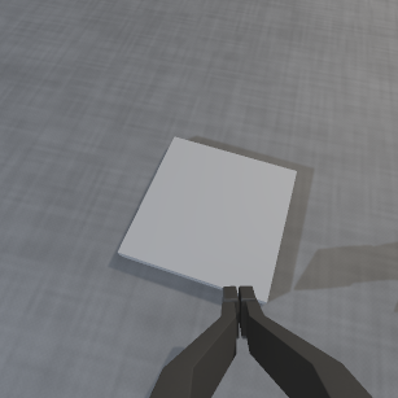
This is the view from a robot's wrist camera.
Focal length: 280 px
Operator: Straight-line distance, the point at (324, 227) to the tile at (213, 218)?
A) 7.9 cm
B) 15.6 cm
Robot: A) 7.9 cm
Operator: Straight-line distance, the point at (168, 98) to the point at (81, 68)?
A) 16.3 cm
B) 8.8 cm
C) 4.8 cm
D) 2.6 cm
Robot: B) 8.8 cm
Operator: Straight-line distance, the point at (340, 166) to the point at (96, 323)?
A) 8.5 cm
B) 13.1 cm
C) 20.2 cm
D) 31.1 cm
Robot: C) 20.2 cm
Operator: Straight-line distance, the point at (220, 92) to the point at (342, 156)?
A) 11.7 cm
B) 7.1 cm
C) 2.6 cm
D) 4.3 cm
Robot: A) 11.7 cm
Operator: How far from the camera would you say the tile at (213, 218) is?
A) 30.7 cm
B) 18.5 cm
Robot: B) 18.5 cm
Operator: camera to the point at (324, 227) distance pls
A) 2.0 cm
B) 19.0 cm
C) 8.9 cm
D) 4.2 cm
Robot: B) 19.0 cm
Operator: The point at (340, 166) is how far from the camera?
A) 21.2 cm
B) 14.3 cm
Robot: A) 21.2 cm
